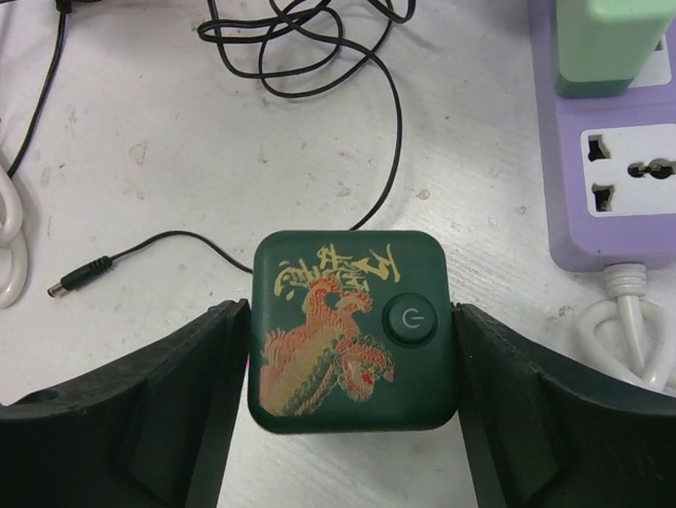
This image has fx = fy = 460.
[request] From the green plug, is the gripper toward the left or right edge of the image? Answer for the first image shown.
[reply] Left
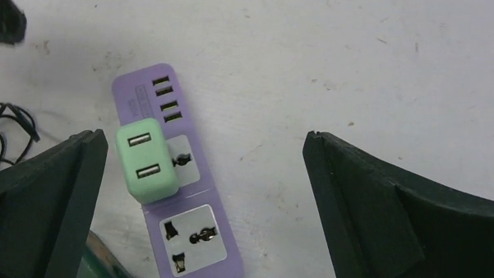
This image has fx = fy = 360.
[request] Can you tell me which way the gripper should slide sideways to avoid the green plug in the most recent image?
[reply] Right
